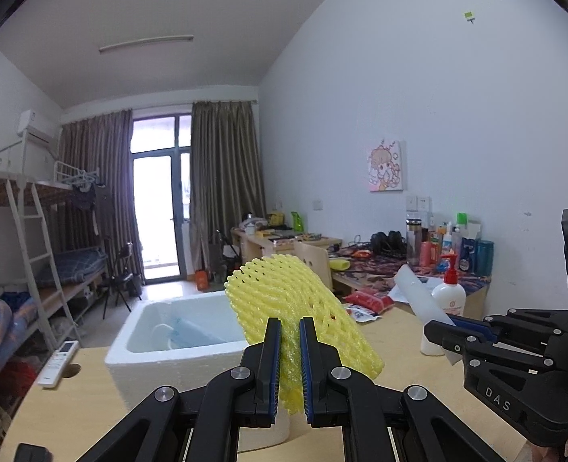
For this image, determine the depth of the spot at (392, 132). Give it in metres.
approximately 1.313 metres

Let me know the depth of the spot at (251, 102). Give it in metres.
approximately 3.675 metres

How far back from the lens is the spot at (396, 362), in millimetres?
approximately 374 millimetres

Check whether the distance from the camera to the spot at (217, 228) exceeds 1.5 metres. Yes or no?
yes

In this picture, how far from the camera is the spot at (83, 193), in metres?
approximately 2.084 metres

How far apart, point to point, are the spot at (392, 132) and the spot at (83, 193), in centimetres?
approximately 297.2 centimetres

